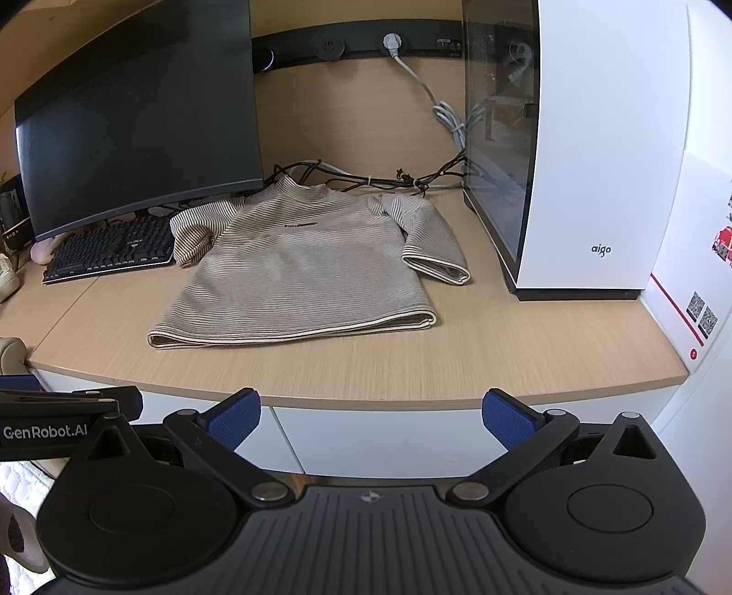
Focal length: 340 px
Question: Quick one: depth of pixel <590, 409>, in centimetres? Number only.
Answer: 28

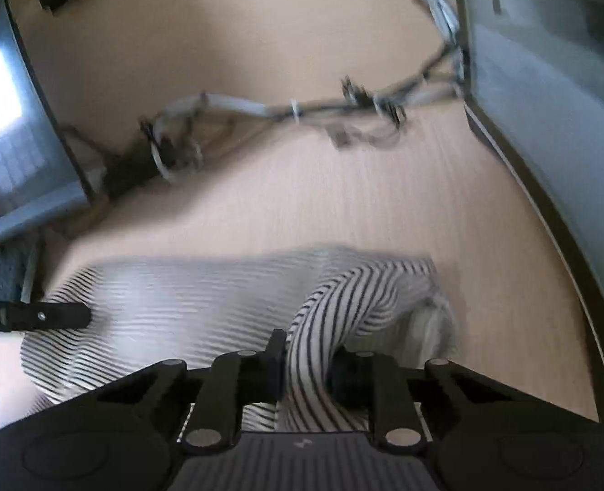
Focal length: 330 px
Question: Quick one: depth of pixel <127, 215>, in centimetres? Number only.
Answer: 40

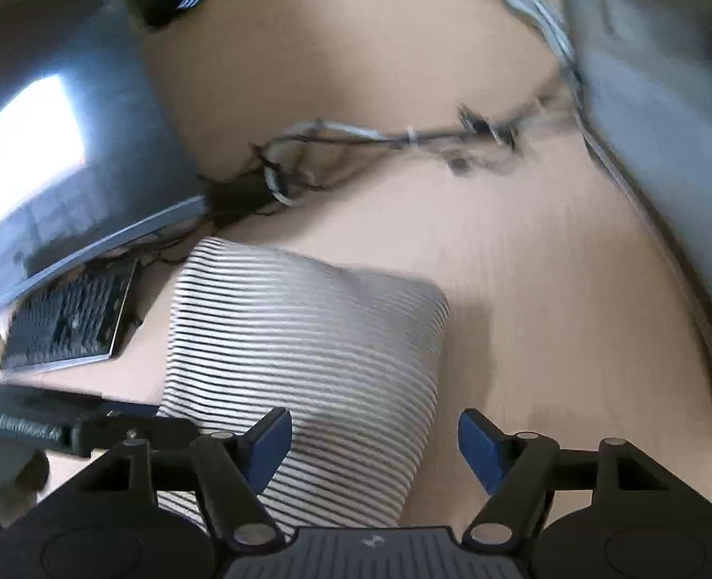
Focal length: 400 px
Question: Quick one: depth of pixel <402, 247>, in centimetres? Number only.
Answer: 37

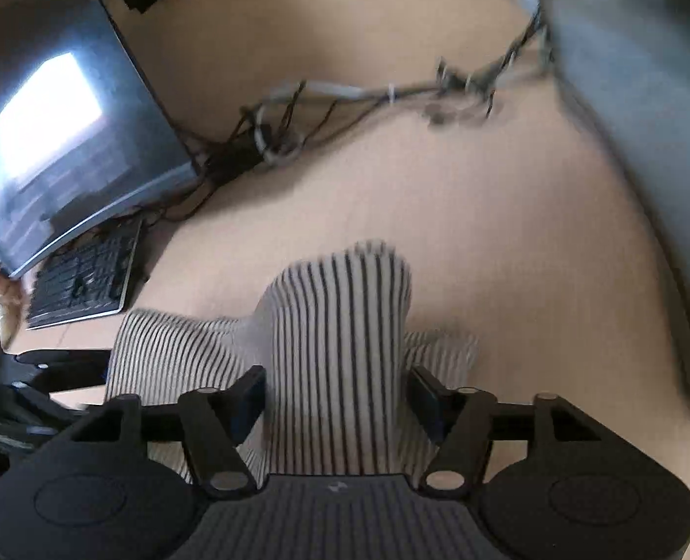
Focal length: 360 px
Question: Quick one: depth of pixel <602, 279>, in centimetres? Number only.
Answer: 20

